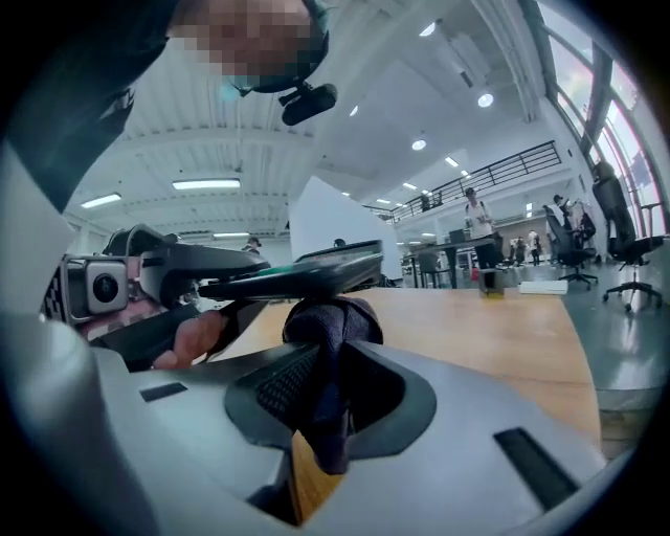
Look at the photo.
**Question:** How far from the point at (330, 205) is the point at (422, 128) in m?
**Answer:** 4.15 m.

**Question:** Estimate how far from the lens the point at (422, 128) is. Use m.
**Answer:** 3.80 m.

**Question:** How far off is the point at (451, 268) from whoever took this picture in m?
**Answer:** 1.27 m.

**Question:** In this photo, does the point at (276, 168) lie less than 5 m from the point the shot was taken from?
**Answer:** Yes.

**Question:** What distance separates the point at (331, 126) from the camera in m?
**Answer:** 1.54 m.

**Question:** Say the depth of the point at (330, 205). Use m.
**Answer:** 4.07 m.

